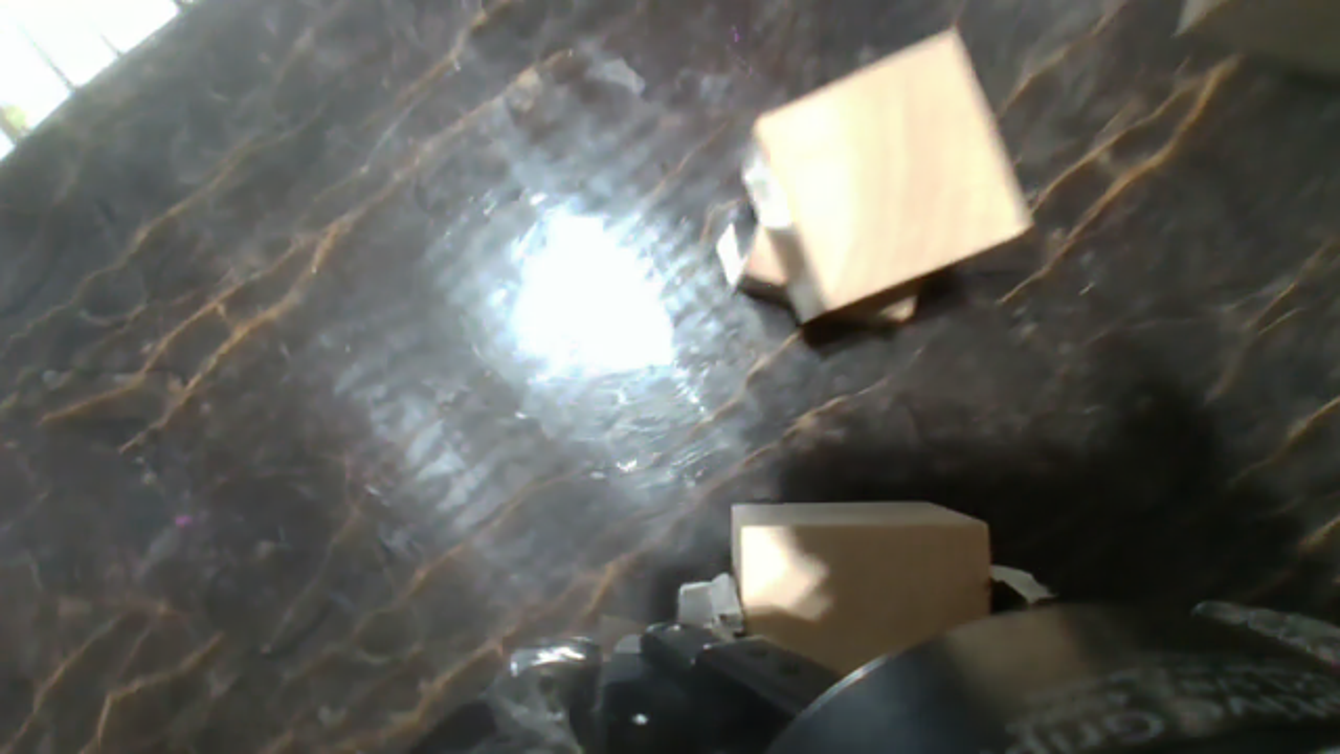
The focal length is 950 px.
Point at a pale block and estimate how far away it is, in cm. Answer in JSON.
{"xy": [882, 147], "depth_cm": 21.6}
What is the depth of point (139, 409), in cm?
31.8
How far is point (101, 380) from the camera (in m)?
0.317
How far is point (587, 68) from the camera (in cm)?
31.6
